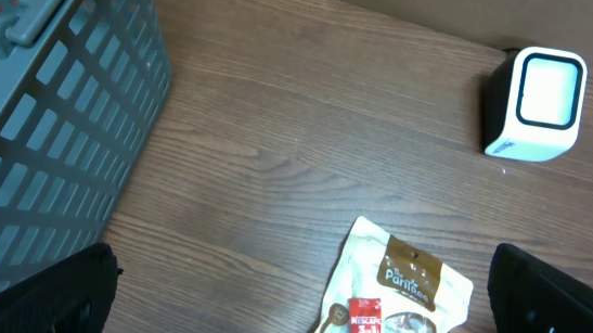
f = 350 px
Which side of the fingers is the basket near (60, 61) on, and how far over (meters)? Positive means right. -0.14
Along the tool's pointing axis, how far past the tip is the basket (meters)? 0.14
